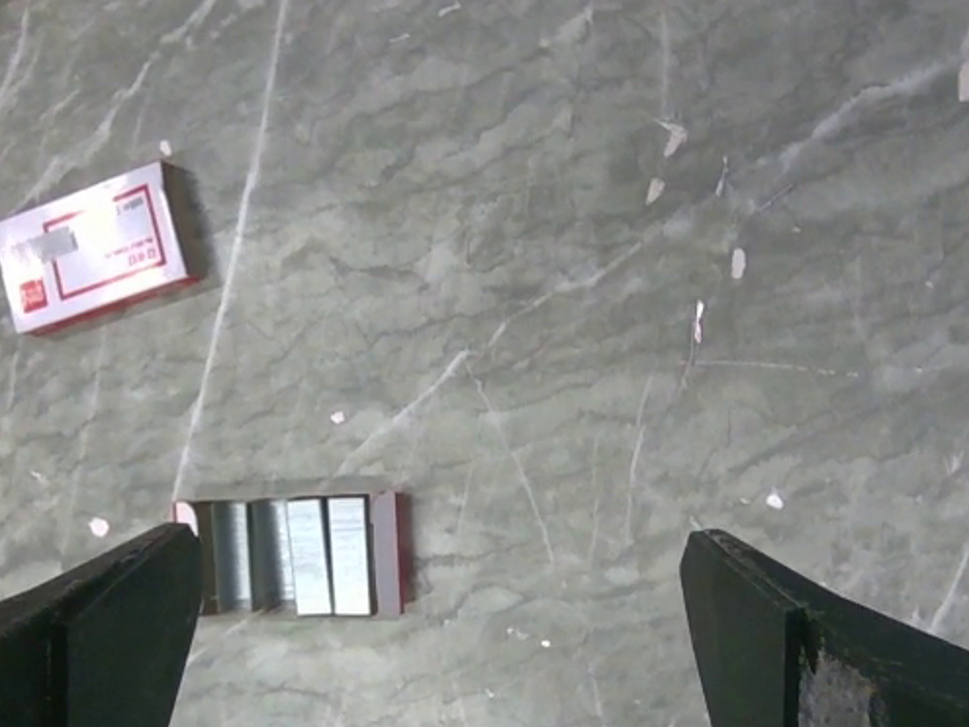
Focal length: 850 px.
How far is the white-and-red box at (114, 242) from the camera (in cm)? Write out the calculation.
Physical span ≈ 6.9 cm
Edge pixels: (3, 280), (193, 216)
Span in pixels = sqrt((193 - 3)^2 + (280 - 216)^2) = 200 px
Depth = focal length * physical span / span in pixels = 850 * 6.9 / 200 = 29.3 cm
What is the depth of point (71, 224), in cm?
28.0
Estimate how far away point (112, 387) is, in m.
0.29
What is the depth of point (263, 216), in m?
0.27
